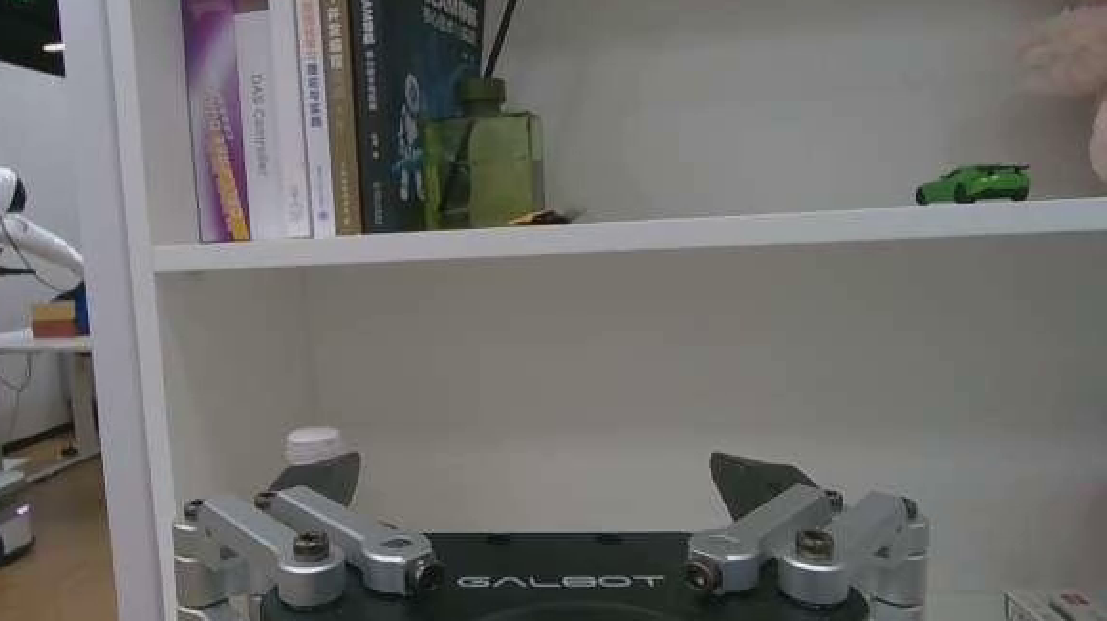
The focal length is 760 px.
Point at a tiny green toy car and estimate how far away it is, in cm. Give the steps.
Pixel: (972, 182)
Opposite edges: (917, 186), (1028, 181)
Size in the image = sqrt((1028 - 917)^2 + (186 - 181)^2) = 111 px
Actual size ≈ 6.7 cm
Distance = focal length * actual size / size in the image = 760 * 6.7 / 111 = 45.9 cm
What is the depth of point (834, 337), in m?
0.67
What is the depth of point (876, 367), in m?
0.67
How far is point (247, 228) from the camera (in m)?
0.57
